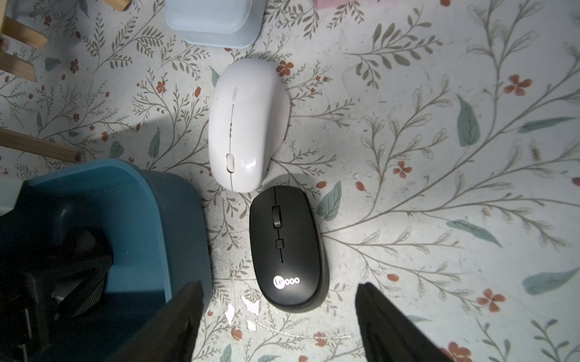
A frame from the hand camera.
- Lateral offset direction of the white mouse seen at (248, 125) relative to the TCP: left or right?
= left
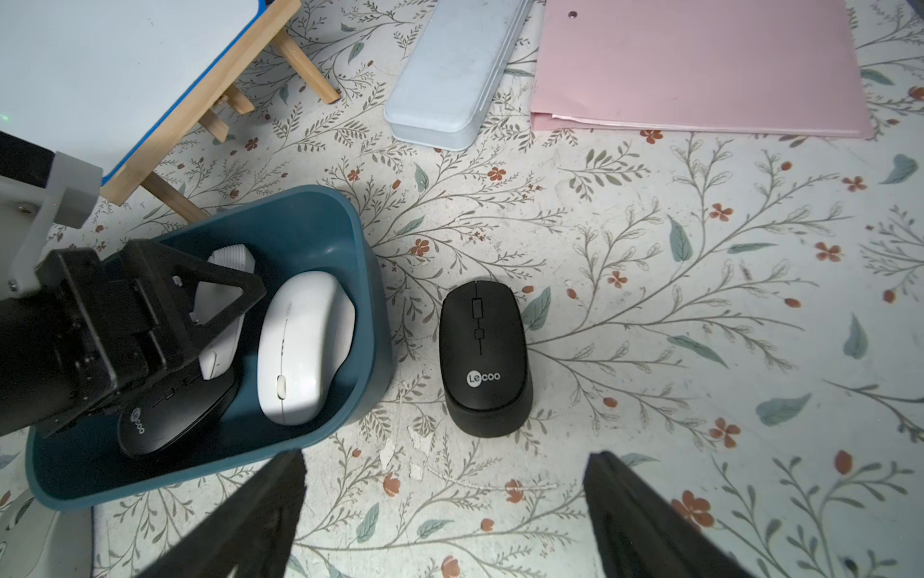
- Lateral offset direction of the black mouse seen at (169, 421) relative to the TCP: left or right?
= left
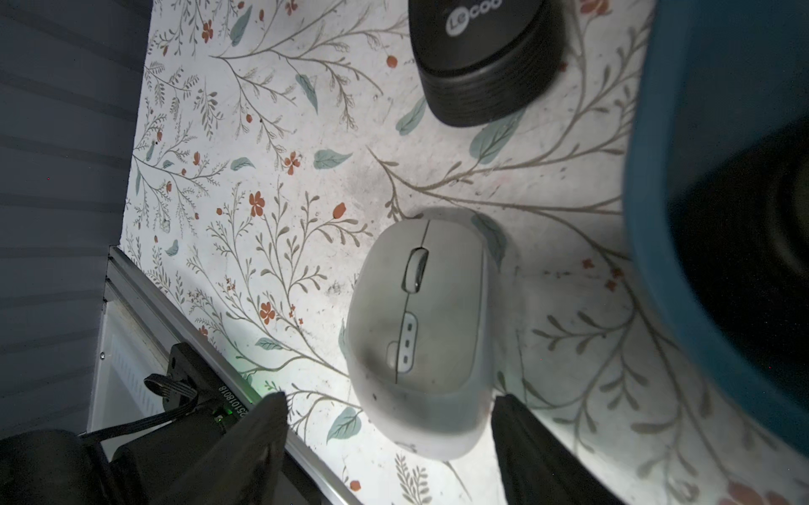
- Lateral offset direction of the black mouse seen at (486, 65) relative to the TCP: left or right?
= right
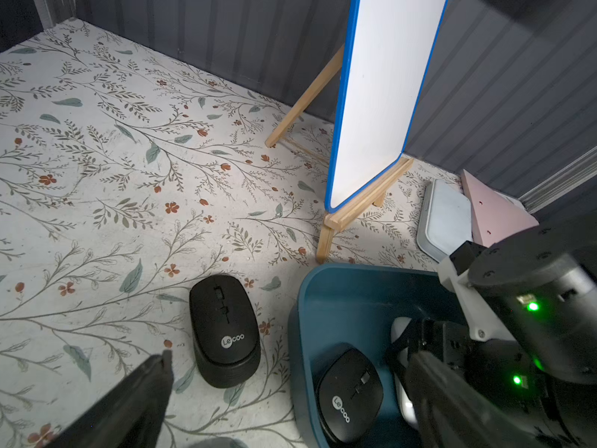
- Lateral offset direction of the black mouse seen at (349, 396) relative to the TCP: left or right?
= right
